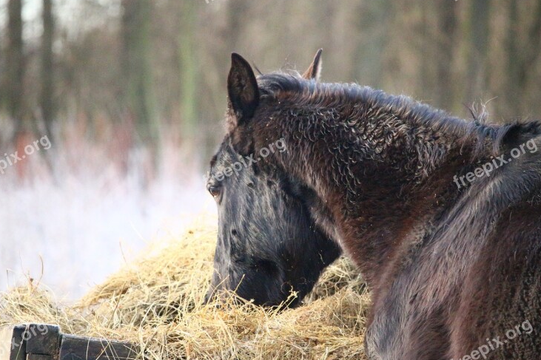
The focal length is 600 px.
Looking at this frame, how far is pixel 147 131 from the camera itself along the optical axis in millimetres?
13065

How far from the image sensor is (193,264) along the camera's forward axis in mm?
3619

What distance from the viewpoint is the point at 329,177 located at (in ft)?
8.28

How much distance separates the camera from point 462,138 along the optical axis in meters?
2.33

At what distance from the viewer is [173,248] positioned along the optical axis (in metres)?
3.81

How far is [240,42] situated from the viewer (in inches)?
613

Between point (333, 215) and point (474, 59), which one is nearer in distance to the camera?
point (333, 215)

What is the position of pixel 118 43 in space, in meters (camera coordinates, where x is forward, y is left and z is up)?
(14.13, 3.60, 3.21)

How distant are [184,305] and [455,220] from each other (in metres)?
1.60

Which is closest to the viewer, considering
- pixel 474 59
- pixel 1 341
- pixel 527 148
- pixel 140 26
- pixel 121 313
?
pixel 527 148

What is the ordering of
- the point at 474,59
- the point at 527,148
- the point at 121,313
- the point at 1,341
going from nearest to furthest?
the point at 527,148 → the point at 1,341 → the point at 121,313 → the point at 474,59

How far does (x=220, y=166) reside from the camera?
2.86m

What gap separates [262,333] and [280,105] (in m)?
1.01

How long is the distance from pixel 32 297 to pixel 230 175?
45.4 inches

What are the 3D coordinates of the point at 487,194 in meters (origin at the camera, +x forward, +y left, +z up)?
(2.06, -0.74, -0.05)

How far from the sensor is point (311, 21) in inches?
612

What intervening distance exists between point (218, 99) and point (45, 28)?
511 cm

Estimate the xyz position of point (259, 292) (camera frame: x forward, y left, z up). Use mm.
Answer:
(2901, 54, -545)

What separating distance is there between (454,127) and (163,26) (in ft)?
44.2

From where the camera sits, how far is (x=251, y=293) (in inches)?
114

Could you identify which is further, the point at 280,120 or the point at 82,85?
the point at 82,85

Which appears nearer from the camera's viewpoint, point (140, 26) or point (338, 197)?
point (338, 197)

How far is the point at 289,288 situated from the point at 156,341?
28.7 inches
